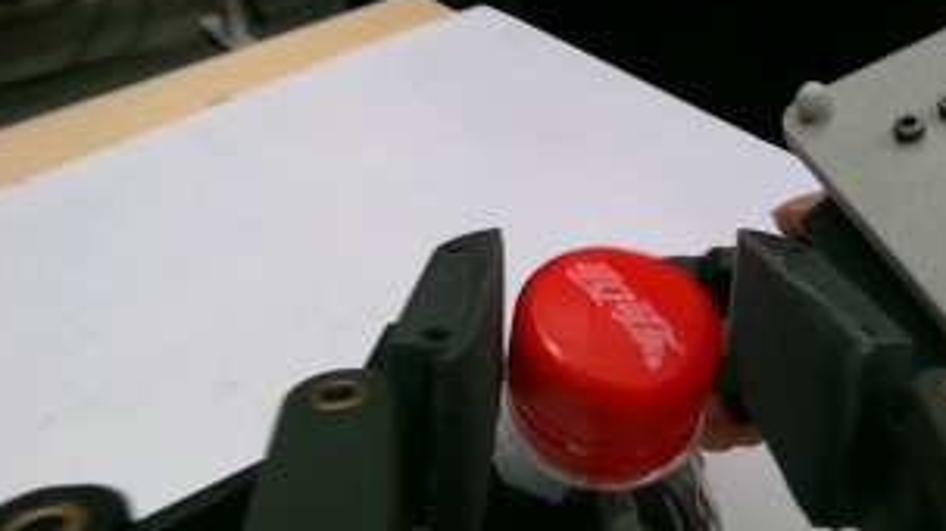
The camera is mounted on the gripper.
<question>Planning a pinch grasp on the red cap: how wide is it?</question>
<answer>2.7 centimeters.</answer>
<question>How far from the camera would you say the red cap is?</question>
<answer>9.3 centimeters.</answer>
